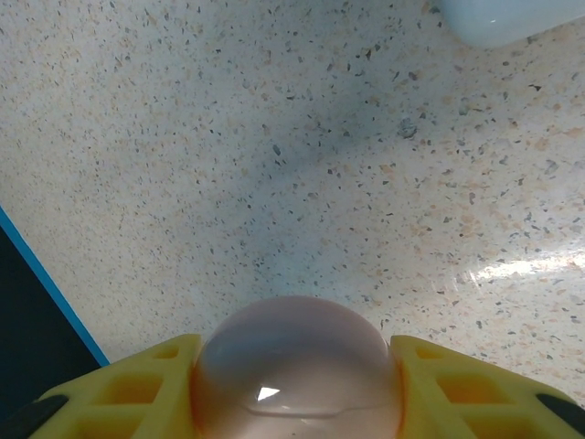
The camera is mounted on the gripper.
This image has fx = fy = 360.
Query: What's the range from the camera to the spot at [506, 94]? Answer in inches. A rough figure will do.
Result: about 5 in
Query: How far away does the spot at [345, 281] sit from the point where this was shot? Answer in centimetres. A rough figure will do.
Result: about 19 cm
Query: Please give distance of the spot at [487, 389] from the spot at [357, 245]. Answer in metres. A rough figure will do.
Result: about 0.11 m
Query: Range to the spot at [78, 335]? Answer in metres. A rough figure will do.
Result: about 0.50 m
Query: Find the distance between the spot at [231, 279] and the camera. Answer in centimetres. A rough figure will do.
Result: about 24 cm
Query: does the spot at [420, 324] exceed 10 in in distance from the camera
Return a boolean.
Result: false
